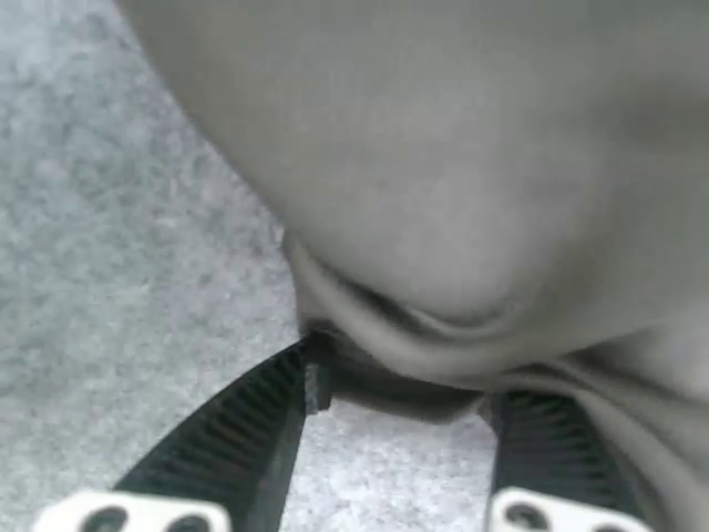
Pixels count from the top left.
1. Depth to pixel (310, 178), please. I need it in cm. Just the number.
9.7
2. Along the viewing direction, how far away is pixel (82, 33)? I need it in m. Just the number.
0.093
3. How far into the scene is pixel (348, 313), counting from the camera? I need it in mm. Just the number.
107
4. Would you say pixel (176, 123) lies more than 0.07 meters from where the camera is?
Yep.
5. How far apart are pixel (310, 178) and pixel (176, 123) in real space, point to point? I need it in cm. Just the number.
2.9
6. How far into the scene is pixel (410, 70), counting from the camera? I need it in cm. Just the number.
9.2
